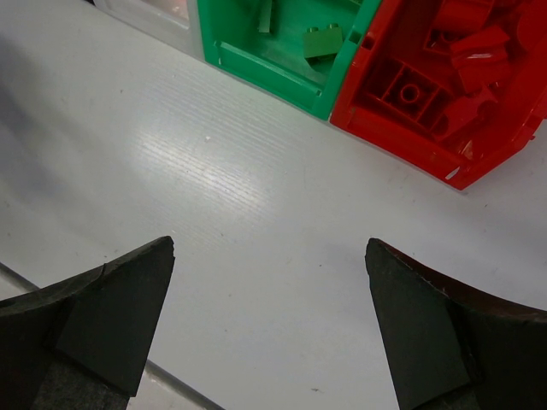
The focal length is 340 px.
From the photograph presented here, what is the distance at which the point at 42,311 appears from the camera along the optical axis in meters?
0.071

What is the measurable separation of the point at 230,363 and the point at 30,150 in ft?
1.129

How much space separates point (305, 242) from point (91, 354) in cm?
25.8

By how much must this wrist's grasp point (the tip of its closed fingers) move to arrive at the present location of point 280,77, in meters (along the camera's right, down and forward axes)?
(0.006, -0.119, 0.117)

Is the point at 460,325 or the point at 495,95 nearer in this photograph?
the point at 460,325

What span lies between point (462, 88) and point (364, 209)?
0.416 ft

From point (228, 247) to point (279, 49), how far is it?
0.200 meters

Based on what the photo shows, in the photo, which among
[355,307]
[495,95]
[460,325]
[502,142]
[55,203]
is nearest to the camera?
[460,325]

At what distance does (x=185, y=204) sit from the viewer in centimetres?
35.8

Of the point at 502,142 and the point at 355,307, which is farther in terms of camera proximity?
the point at 355,307

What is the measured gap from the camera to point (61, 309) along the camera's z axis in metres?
0.075

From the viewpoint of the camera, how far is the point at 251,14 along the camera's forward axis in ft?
0.964

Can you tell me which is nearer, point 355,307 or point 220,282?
point 355,307

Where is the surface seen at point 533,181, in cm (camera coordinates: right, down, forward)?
(21.1, -1.8, 27.7)

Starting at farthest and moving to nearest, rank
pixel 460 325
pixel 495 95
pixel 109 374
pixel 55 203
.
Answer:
pixel 55 203, pixel 495 95, pixel 109 374, pixel 460 325

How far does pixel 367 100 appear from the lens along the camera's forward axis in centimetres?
25.8

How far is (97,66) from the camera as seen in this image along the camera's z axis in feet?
1.160

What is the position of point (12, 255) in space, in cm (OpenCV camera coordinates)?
(-34.9, 6.8, 43.3)

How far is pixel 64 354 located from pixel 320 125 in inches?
10.67

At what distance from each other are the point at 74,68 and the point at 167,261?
0.327 m

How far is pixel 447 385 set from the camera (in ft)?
0.250

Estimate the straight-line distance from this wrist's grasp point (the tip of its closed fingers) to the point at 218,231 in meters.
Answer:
0.214

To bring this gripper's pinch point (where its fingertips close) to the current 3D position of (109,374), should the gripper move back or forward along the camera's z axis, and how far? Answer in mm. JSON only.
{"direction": "back", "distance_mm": 53}

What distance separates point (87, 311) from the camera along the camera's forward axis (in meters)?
0.085

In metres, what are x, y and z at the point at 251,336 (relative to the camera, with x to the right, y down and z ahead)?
(-0.031, 0.147, 0.368)

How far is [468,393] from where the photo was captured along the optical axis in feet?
0.231

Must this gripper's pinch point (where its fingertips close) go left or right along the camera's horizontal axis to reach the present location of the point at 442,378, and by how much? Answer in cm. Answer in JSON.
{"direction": "right", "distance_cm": 4.4}
